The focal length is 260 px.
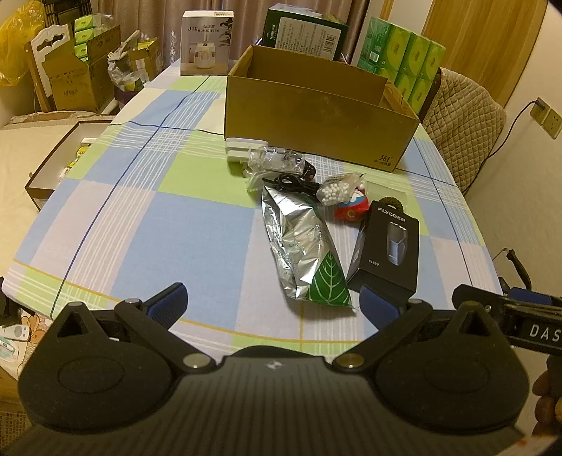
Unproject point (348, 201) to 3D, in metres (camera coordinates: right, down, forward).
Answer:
(0.101, -0.028, 0.348)

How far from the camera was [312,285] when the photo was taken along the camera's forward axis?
0.842 feet

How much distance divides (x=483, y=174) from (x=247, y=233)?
1098 mm

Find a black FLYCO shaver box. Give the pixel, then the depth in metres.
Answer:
[390,254], 0.291 metres

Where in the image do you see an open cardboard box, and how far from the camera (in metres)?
[316, 116], 0.399 metres

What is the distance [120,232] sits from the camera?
0.980 ft

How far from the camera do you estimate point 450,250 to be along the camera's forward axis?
0.37 metres

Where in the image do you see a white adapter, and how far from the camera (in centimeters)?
[242, 151], 36.8 centimeters

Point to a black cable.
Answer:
(292, 184)

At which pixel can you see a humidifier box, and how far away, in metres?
(207, 42), 0.550 metres

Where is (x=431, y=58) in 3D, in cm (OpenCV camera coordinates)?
(46.1, -48.4, 55.2)

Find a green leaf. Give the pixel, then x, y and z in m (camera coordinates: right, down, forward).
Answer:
[302,246], at (0.031, 0.026, 0.287)

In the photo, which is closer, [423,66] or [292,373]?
[292,373]

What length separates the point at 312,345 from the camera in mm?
256

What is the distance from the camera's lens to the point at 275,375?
55 millimetres

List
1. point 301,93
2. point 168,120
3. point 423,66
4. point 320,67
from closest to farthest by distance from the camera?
1. point 301,93
2. point 168,120
3. point 320,67
4. point 423,66

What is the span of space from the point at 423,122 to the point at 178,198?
2.772 feet

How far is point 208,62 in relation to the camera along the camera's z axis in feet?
1.96

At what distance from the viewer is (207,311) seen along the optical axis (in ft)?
0.86

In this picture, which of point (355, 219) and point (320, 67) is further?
point (320, 67)

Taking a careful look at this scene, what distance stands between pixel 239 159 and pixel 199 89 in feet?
1.07

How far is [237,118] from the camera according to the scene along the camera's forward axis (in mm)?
415

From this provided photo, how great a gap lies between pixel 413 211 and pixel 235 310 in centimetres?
34.7
